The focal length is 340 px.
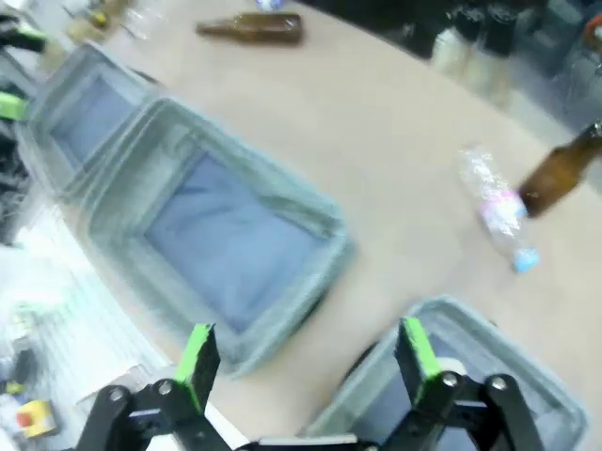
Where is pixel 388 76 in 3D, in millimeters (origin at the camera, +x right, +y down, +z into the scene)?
(137, -246, 485)

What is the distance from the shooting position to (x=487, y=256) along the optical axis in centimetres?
39.3

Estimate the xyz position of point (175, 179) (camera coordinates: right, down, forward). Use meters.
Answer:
(-0.185, -0.077, 0.471)

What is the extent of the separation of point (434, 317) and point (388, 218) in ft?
0.454

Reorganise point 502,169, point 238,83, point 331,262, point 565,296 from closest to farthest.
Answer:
1. point 331,262
2. point 565,296
3. point 502,169
4. point 238,83

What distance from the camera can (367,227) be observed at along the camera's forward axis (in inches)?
16.86

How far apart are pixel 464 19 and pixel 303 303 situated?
1494mm

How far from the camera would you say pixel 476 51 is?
1307 mm

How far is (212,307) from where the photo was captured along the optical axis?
1.390 feet

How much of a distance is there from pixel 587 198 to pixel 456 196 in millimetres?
236

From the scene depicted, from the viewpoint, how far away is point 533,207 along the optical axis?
14.69 inches

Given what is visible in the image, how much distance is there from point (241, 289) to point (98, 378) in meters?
0.421

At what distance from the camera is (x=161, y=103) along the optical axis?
1.250ft

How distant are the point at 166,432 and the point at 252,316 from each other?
327mm

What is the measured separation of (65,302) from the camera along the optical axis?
60.8 centimetres

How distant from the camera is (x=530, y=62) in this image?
1.447 metres

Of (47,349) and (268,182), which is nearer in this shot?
(268,182)

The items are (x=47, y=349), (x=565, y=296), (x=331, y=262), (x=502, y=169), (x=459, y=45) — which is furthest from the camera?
(x=459, y=45)

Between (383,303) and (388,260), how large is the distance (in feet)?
0.179

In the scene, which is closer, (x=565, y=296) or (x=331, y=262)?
(x=331, y=262)

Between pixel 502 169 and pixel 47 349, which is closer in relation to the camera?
pixel 502 169

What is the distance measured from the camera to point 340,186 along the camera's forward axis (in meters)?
0.448

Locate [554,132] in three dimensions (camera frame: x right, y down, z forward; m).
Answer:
(1.282, -0.507, 1.323)
